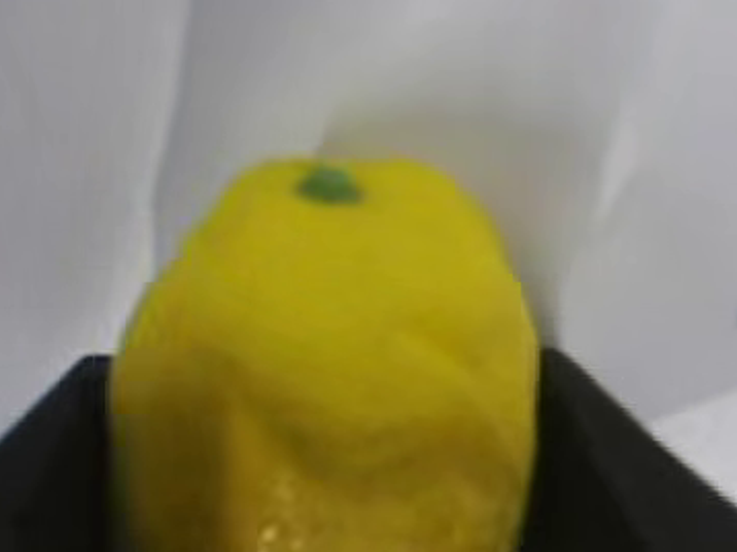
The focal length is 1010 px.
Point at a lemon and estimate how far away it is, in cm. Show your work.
Pixel: (324, 415)
Endpoints: (114, 450), (534, 450)
Apparent size = 534 - 114 = 420 px
True size ~ 4.3 cm
Distance = focal length * true size / apparent size = 1010 * 4.3 / 420 = 10.3 cm
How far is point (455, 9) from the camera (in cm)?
11.4
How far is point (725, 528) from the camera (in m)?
0.082
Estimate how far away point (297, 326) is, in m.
0.098
